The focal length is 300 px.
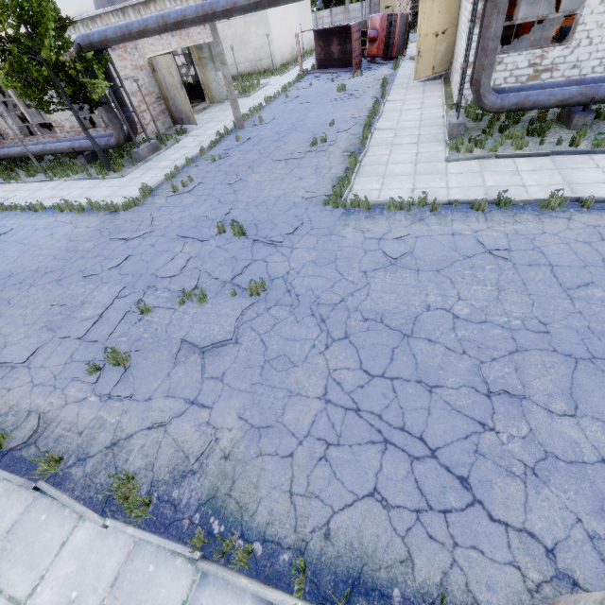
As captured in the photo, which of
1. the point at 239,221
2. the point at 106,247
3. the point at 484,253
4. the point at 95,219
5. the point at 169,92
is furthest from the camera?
the point at 169,92

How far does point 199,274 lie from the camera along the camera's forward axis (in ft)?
26.2

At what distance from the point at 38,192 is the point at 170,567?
1961cm

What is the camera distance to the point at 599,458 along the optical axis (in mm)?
3814

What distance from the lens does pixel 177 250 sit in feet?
30.1

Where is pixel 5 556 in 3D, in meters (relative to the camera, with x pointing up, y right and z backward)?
(-3.46, -4.05, -4.12)

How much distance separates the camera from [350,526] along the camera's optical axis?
3742 mm

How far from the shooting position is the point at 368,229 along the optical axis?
27.3 ft

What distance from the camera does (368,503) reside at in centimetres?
388

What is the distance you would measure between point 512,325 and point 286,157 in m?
11.5

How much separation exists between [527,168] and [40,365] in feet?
46.3

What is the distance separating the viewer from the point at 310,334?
6.04 m

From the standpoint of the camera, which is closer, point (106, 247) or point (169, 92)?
point (106, 247)

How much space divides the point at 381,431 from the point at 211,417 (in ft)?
9.11

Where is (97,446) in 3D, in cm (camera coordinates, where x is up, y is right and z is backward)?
(-241, -342, -505)

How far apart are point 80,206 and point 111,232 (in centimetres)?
354

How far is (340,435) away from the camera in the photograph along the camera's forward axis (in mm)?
4539

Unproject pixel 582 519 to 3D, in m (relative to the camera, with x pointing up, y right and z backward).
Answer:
(-2.47, 3.19, -3.44)

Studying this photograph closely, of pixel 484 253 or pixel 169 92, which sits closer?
pixel 484 253

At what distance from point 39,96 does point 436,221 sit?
1655 cm

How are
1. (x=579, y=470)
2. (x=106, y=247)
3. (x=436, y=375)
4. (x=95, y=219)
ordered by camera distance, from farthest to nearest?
(x=95, y=219) → (x=106, y=247) → (x=436, y=375) → (x=579, y=470)

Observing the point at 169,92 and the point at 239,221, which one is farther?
the point at 169,92

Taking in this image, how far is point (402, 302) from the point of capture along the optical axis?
20.5 feet
